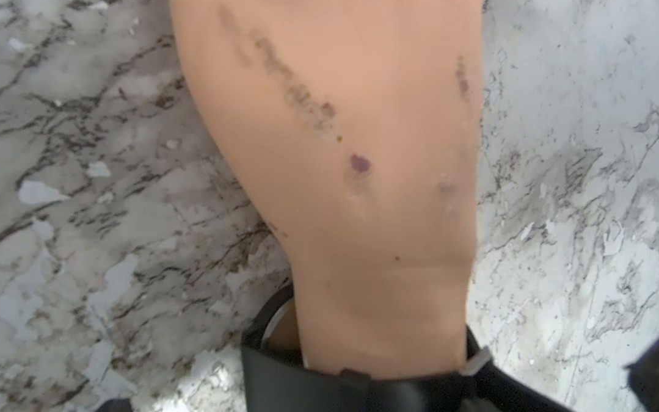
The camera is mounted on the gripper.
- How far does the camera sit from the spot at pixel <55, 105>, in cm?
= 9.2
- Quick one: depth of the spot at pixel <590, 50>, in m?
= 0.233
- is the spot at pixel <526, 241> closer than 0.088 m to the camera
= no
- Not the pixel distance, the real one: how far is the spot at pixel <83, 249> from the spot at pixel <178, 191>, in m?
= 0.027
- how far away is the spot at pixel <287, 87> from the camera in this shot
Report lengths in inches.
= 3.4
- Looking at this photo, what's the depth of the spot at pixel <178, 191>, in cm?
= 11.1
